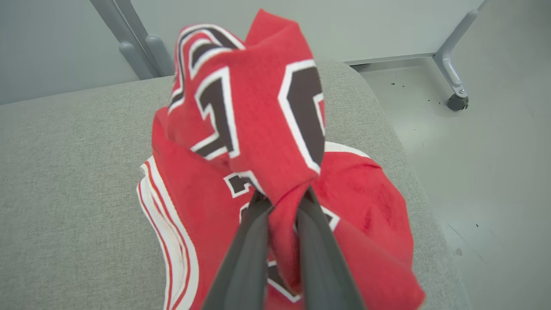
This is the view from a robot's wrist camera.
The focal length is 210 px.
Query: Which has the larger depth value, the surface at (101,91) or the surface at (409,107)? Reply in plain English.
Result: Looks like the surface at (409,107).
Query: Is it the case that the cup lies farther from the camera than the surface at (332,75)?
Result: I don't see the cup anywhere in the frame.
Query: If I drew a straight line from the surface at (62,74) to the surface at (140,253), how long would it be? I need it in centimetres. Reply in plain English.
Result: Around 64.4 cm, point to point.
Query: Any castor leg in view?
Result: yep
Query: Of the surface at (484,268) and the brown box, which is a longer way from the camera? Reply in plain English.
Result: I don't see any brown box in this image.
